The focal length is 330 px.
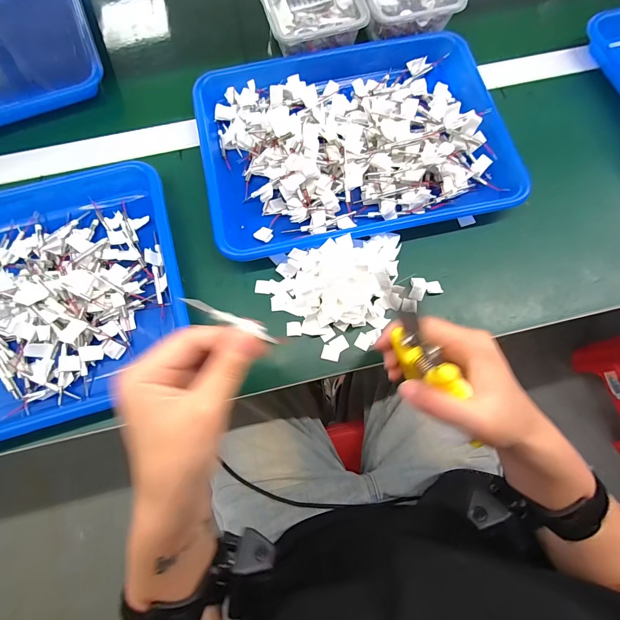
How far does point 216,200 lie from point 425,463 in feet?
1.459

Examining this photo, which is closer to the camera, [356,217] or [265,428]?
[356,217]

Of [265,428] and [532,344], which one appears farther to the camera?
[532,344]

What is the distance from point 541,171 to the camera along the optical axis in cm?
38.1

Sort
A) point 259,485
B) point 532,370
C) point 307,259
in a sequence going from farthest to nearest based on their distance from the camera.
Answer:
point 532,370 > point 259,485 > point 307,259

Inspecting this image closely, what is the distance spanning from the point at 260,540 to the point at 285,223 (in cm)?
29.0

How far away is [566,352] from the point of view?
1.039 meters

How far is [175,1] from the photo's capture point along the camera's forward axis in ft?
1.588

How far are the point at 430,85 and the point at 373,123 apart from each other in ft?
0.365

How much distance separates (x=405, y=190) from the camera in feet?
1.168

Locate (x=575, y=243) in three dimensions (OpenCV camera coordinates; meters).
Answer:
(0.288, -0.072, 0.359)

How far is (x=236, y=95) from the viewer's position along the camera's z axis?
39.6 centimetres

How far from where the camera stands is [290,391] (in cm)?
52.0

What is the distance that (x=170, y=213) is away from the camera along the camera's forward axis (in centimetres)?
37.0

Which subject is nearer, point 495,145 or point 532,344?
point 495,145

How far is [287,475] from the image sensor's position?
0.447 m

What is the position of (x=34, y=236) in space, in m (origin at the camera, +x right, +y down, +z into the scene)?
(-0.291, -0.077, 0.350)

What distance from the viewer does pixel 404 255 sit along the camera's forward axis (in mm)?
343

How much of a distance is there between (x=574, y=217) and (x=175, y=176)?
452 mm

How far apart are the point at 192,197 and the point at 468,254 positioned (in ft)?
1.034

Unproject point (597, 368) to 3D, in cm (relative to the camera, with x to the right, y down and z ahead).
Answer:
(84.5, 17.1, 97.1)

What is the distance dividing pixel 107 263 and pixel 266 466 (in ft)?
1.038

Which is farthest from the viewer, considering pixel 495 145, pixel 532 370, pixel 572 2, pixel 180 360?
pixel 532 370
